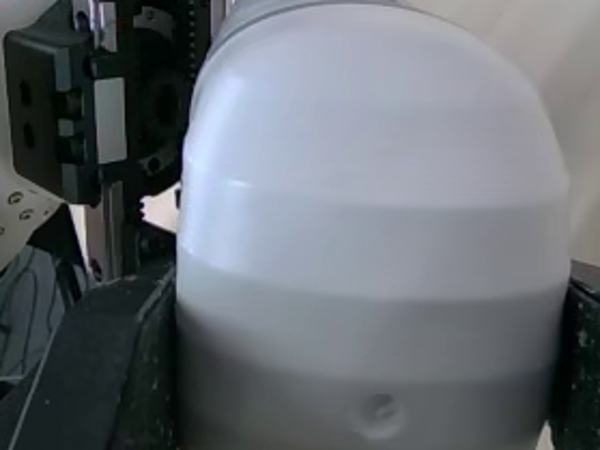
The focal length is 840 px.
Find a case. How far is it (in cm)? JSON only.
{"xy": [370, 289], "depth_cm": 7.8}
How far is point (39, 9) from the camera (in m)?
0.190
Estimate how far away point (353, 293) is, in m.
0.078
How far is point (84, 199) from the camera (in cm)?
17.6
